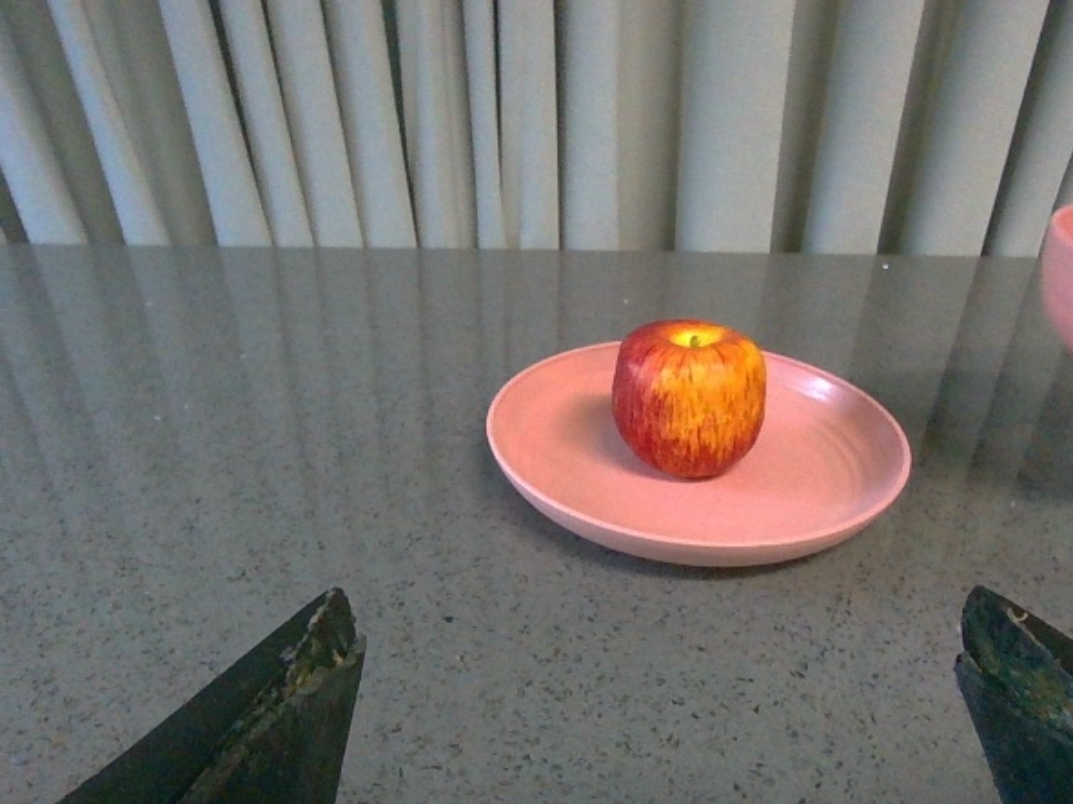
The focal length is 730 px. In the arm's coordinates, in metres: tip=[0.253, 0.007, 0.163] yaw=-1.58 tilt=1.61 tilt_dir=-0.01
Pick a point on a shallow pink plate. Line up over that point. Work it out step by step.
Shallow pink plate: pixel (817, 500)
Spot straight below the gripper: below the image
Gap right in the image ~ 0.102 m
Gap up in the image ~ 0.199 m
Image right, in the arm's axes = (cos(yaw), sin(yaw)) = (cos(-1.58), sin(-1.58)) = (-0.009, -1.000)
Image up, in the arm's axes = (-sin(yaw), cos(yaw)) = (1.000, -0.009)
Move = gap right * image right + gap up * image up = 0.102 * (-0.009, -1.000) + 0.199 * (1.000, -0.009) = (0.198, -0.104) m
Goal = tip + move = (0.253, 0.007) + (0.198, -0.104) = (0.451, -0.097) m
Length of the move = sqrt(0.198**2 + (-0.104)**2) = 0.224 m
Lined up already (within 0.02 m)? 0.224 >= 0.02, so no
